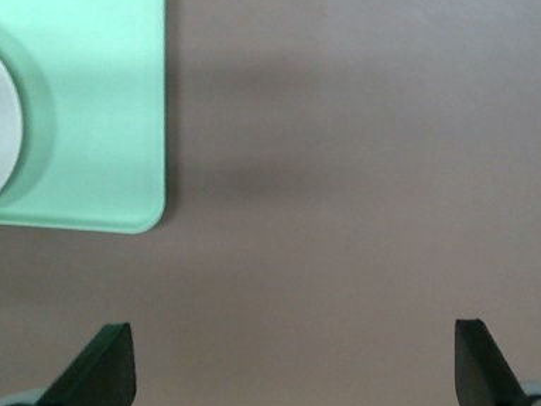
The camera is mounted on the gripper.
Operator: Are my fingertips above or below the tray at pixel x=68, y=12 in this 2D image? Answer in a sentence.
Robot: The fingertips appear below the tray at pixel x=68, y=12 in the 2D image.
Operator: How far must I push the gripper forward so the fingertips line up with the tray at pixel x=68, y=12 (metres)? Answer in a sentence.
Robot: Along the tool axis, the tray at pixel x=68, y=12 sits beyond the tool tip by 0.352 m.
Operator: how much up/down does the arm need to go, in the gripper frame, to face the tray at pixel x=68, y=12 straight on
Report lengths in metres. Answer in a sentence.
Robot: In the wrist camera image, the vertical offset of the tray at pixel x=68, y=12 from the gripper's pointing line is 0.129 m up.
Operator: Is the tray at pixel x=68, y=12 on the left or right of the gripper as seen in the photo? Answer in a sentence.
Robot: To reach the tray at pixel x=68, y=12, the hand has to go left.
